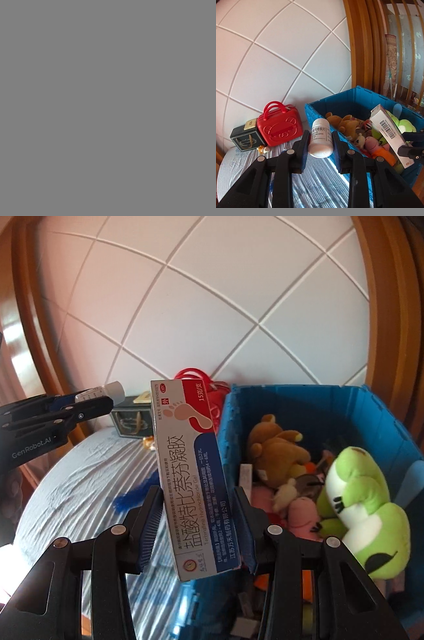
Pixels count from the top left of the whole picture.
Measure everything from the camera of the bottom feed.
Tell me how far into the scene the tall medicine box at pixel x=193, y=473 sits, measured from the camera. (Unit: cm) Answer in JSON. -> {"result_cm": 11}
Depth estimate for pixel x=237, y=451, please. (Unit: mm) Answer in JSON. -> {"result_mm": 375}
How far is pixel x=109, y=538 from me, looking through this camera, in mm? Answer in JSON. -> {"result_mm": 63}
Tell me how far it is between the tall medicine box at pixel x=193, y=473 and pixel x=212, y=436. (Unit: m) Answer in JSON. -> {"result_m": 0.03}
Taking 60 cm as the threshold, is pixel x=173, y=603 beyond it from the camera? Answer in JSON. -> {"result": false}
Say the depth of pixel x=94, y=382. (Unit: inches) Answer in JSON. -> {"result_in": 37}
